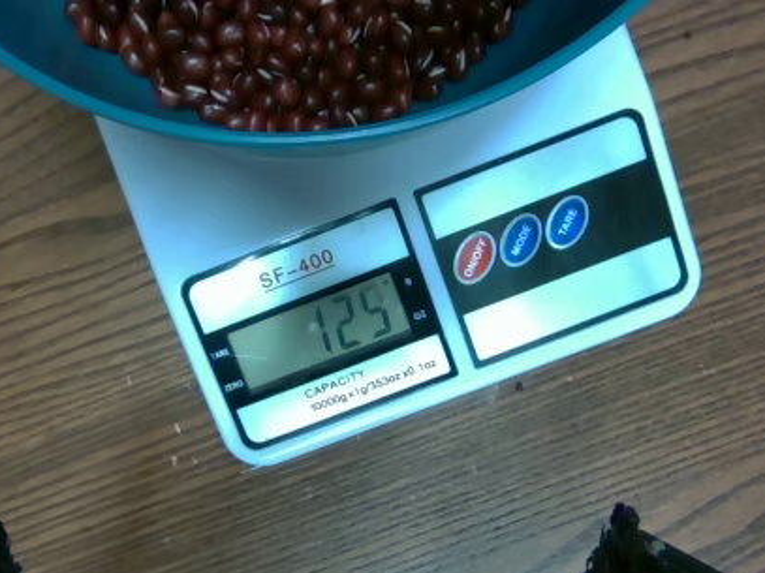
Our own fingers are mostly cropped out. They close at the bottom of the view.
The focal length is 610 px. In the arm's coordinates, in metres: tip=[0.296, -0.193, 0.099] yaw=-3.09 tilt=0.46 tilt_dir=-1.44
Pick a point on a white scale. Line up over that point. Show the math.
White scale: pixel (384, 273)
Where the gripper would land: (322, 451)
Gap right in the image: about 0.018 m
Gap up in the image: about 0.053 m
Image right, in the arm's axes = (cos(yaw), sin(yaw)) = (cos(-3.09), sin(-3.09)) = (-0.999, -0.052)
Image up, in the arm's axes = (-sin(yaw), cos(yaw)) = (0.052, -0.999)
Move = gap right * image right + gap up * image up = 0.018 * (-0.999, -0.052) + 0.053 * (0.052, -0.999) = (-0.015, -0.054) m
New position = tip + move = (0.296, -0.193) + (-0.015, -0.054) = (0.281, -0.247) m
Distance to move = sqrt((-0.015)^2 + (-0.054)^2) = 0.056 m
Lined up before the move (within 0.02 m)? 0.056 >= 0.02, so no
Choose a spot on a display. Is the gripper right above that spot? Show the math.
Display: pixel (356, 318)
Where the gripper would land: (322, 451)
Gap right in the image: about 0.010 m
Gap up in the image: about 0.041 m
Image right, in the arm's axes = (cos(yaw), sin(yaw)) = (cos(-3.09), sin(-3.09)) = (-0.999, -0.052)
Image up, in the arm's axes = (-sin(yaw), cos(yaw)) = (0.052, -0.999)
Move = gap right * image right + gap up * image up = 0.010 * (-0.999, -0.052) + 0.041 * (0.052, -0.999) = (-0.008, -0.041) m
New position = tip + move = (0.296, -0.193) + (-0.008, -0.041) = (0.288, -0.234) m
Distance to move = sqrt((-0.008)^2 + (-0.041)^2) = 0.042 m
Lined up (within 0.02 m)? 0.042 >= 0.02, so no
